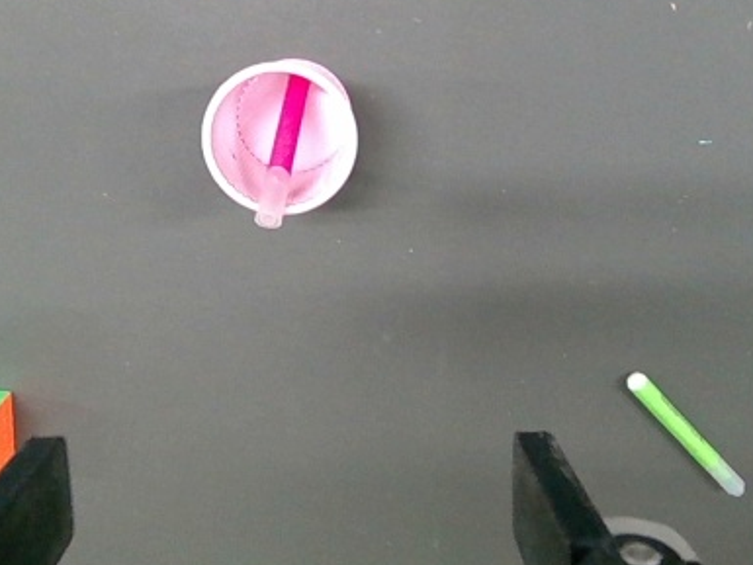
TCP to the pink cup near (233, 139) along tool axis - 34.7 centimetres
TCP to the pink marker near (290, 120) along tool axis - 33.6 centimetres
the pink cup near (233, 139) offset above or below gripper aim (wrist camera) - 7.1 centimetres up
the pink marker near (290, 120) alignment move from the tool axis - 2.4 centimetres left, 8.4 centimetres up
